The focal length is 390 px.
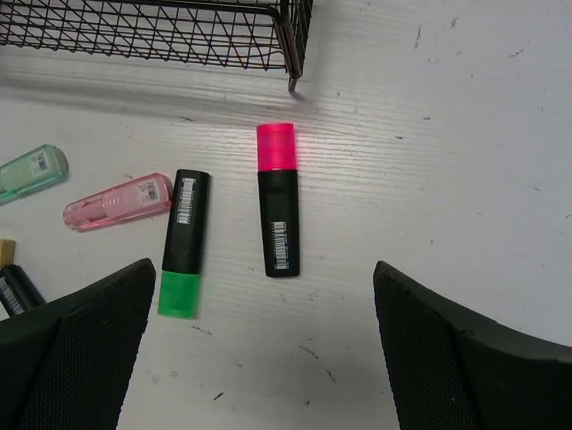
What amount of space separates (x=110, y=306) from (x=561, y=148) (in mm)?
282

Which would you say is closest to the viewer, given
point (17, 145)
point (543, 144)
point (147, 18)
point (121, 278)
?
point (121, 278)

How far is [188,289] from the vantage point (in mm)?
272

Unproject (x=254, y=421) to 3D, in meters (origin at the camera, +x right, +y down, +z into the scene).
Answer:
(-0.023, 0.149, 0.278)

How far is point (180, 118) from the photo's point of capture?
0.290 metres

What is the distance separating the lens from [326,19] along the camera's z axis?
279mm

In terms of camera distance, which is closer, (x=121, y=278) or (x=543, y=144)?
(x=121, y=278)

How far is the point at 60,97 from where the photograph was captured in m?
0.301

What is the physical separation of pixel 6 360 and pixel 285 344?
0.737 feet

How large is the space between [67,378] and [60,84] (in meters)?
0.284

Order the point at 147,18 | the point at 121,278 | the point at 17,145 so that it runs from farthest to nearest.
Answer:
the point at 17,145 → the point at 147,18 → the point at 121,278

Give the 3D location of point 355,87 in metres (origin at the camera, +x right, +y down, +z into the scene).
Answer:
(0.048, -0.088, 0.275)

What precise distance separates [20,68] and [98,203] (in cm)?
13.1

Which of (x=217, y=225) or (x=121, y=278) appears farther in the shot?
(x=217, y=225)

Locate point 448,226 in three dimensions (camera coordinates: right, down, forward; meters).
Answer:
(0.109, 0.008, 0.266)

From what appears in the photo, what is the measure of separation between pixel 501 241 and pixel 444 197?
0.155 feet

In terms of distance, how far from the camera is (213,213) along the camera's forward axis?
0.934 feet

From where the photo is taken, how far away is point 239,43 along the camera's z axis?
28.6 centimetres

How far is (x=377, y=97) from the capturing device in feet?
0.897

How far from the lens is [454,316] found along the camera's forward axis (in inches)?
3.65

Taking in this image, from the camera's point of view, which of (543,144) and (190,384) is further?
(190,384)

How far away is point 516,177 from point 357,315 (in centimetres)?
14.0

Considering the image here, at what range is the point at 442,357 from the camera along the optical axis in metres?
0.087
